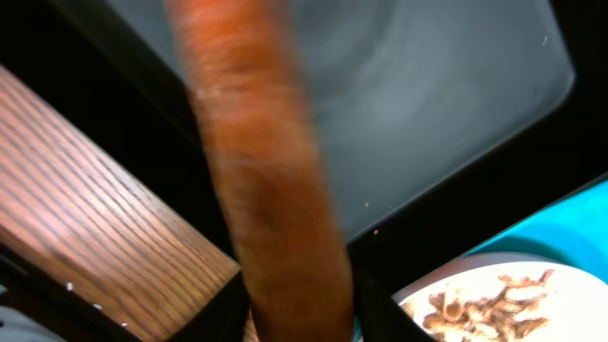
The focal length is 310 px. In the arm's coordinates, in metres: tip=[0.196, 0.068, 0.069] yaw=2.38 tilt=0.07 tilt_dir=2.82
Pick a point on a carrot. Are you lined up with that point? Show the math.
Carrot: pixel (248, 98)
Going straight down, the gripper lands at: (301, 280)
Gap right in the picture ≈ -0.013 m
Gap up in the picture ≈ 0.055 m
Picture right, in the arm's axes = (cos(yaw), sin(yaw)) = (cos(2.38), sin(2.38)) = (-0.724, 0.690)
Picture up, in the arm's axes = (-sin(yaw), cos(yaw)) = (-0.690, -0.724)
Move = gap right × picture right + gap up × picture up = -0.013 × (-0.724, 0.690) + 0.055 × (-0.690, -0.724) = (-0.029, -0.049) m
Goal = tip + move = (0.196, 0.068) + (-0.029, -0.049) = (0.167, 0.019) m
Distance to move = √((-0.029)² + (-0.049)²) = 0.057 m
Lined up (within 0.02 m)? 0.057 ≥ 0.02, so no
